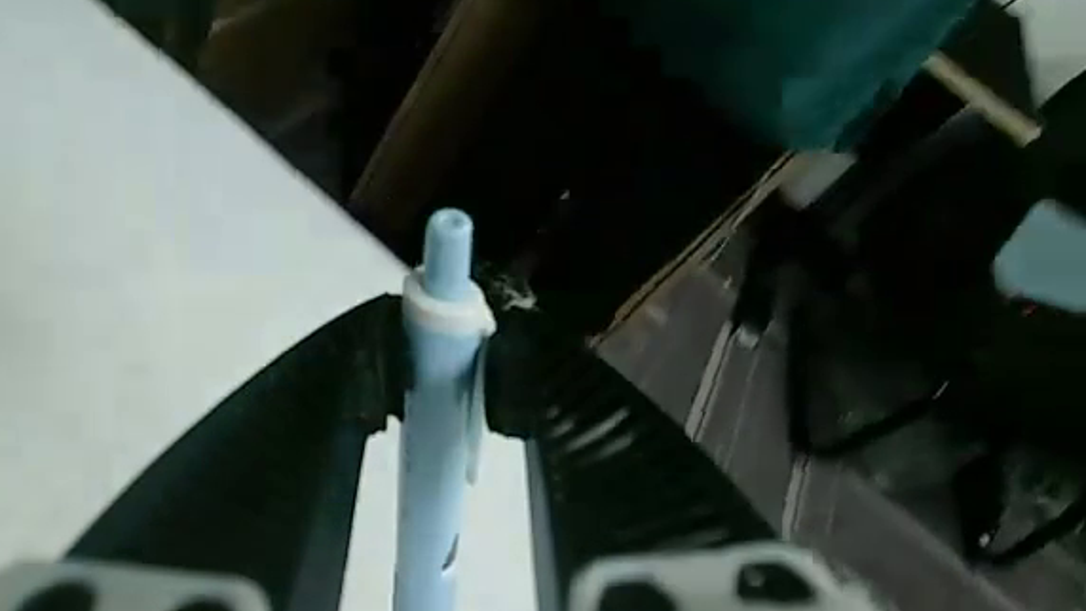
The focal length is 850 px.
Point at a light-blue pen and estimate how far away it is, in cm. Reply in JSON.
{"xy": [437, 446], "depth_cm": 13.9}
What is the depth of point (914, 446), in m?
1.942
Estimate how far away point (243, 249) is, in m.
0.494
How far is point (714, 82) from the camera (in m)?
0.942
